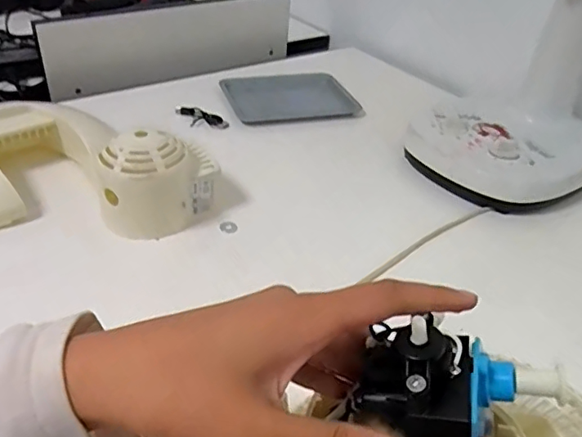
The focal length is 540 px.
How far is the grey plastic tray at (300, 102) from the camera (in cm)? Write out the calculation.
Edges: (228, 103), (351, 94)
Real span ≈ 16.7 cm
Span in the image = √((351 - 228)² + (103 - 94)²) = 123 px
Depth = focal length × real span / span in the image = 540 × 16.7 / 123 = 73.3 cm
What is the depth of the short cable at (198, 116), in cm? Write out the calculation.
Edges: (175, 110), (229, 125)
Real span ≈ 6.9 cm
Span in the image = √((229 - 175)² + (125 - 110)²) = 56 px
Depth = focal length × real span / span in the image = 540 × 6.9 / 56 = 66.5 cm
